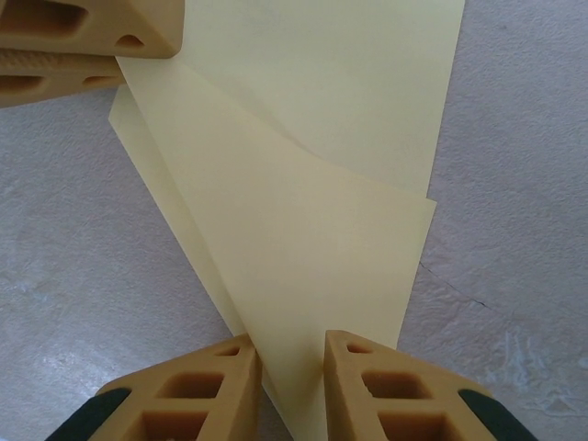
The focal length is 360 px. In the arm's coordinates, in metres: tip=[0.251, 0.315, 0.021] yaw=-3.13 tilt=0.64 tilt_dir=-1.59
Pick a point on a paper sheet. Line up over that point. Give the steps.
Paper sheet: pixel (315, 243)
Going straight down, the gripper lands at: (294, 344)
Error right in the picture: about 0.006 m
Error up in the picture: about 0.028 m
Picture right, in the arm's axes = (cos(yaw), sin(yaw)) = (cos(-3.13), sin(-3.13)) = (-1.000, -0.012)
Picture up, in the arm's axes = (-sin(yaw), cos(yaw)) = (0.012, -1.000)
Move = error right * picture right + error up * picture up = 0.006 * (-1.000, -0.012) + 0.028 * (0.012, -1.000) = (-0.006, -0.028) m
Goal = tip + move = (0.251, 0.315) + (-0.006, -0.028) = (0.245, 0.287) m
Length of the move = sqrt((-0.006)^2 + (-0.028)^2) = 0.029 m
Lined up before the move (within 0.02 m)? 0.029 >= 0.02, so no
